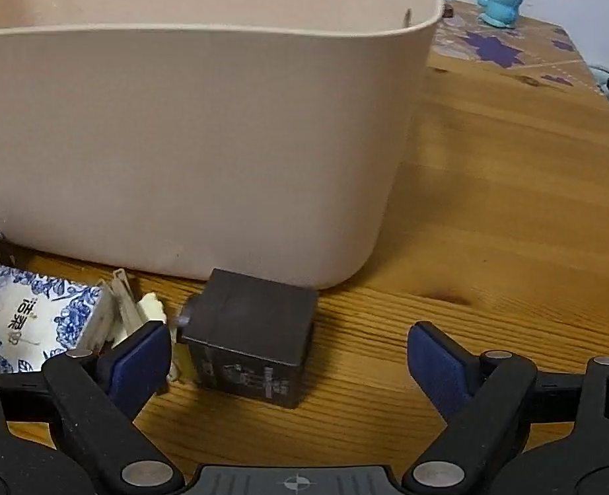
point (355, 67) depth (from camera) (mm): 123
camera-to-point (560, 162) distance (mm): 297
point (335, 224) observed depth (mm): 171
point (139, 213) camera depth (mm): 172
point (355, 67) / point (335, 224) distance (mm): 62
which farther point (597, 372) vs point (559, 26): point (559, 26)
depth of point (187, 170) (mm): 153
line length point (139, 213) to point (597, 372) (mm): 152
